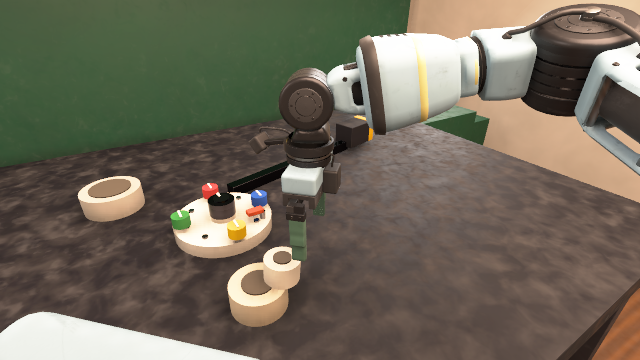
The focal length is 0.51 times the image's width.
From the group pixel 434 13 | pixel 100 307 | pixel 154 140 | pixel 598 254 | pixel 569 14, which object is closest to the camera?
pixel 569 14

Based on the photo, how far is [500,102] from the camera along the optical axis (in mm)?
2589

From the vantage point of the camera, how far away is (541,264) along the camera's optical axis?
659 mm

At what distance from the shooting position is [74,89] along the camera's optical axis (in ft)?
3.362

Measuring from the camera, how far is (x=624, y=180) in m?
2.055

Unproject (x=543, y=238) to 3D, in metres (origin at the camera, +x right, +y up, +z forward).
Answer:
(0.487, -0.128, 0.733)

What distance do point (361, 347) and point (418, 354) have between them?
0.269 ft

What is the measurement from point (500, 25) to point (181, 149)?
2442 millimetres

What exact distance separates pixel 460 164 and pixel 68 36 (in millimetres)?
1229

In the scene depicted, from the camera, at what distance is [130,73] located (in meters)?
1.086

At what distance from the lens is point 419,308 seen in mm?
560

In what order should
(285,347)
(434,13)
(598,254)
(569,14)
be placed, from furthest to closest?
(434,13) → (598,254) → (285,347) → (569,14)

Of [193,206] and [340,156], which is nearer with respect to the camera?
[193,206]

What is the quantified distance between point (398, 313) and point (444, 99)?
0.352 meters

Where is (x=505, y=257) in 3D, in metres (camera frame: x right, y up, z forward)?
(0.373, -0.156, 0.676)

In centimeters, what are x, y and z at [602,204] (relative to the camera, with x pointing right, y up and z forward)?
(72.4, -6.3, 86.2)

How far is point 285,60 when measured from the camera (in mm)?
1352

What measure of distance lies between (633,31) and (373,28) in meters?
1.328

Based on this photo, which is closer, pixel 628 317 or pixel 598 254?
pixel 598 254

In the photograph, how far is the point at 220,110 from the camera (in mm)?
1293

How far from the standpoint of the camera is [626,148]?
0.319m

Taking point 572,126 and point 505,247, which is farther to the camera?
point 572,126

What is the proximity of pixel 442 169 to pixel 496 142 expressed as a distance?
198.0cm
